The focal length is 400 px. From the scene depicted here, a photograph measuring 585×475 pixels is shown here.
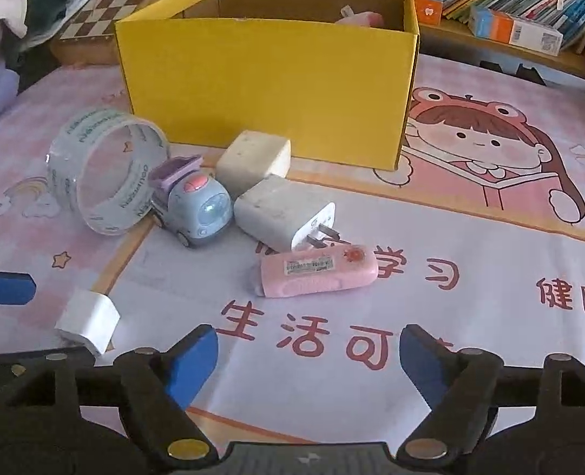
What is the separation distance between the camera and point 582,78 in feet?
1.522

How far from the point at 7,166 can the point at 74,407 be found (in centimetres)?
38.9

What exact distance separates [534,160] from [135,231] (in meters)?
0.361

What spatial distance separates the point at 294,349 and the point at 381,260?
84 mm

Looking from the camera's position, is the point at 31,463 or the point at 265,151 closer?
the point at 31,463

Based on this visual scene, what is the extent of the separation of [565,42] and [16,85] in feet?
2.699

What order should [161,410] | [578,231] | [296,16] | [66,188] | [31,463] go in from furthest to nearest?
[296,16], [578,231], [66,188], [161,410], [31,463]

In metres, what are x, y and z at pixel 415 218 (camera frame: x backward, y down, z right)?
(-0.282, -0.013, 0.088)

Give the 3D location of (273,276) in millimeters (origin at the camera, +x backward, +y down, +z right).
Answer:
(-228, 22, -11)

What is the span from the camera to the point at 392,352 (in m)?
0.209

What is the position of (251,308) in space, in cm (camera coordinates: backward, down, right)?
(-23.1, 4.1, -2.4)

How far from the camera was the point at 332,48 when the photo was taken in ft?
0.832

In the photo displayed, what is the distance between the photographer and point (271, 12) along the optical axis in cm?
43.3

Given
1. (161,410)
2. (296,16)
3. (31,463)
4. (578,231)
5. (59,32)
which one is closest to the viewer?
(31,463)

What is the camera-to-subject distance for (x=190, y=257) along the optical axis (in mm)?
257

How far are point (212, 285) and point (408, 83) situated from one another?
18.9 cm

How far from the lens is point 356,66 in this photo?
0.853 feet

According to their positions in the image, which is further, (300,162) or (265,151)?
(300,162)

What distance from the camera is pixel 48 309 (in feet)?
0.740

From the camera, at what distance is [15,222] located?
281 millimetres

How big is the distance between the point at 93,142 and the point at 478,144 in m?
0.330

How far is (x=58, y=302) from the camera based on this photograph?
229 millimetres
